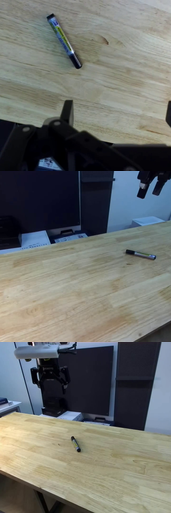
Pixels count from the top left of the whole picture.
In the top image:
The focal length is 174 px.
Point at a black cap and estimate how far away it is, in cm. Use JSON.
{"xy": [76, 61], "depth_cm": 39.3}
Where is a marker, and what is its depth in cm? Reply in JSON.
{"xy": [64, 40], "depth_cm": 36.9}
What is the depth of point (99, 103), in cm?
46.2
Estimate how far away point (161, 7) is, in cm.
36.6
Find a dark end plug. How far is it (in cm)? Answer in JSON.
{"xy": [50, 16], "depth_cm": 35.1}
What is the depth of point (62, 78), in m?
0.428
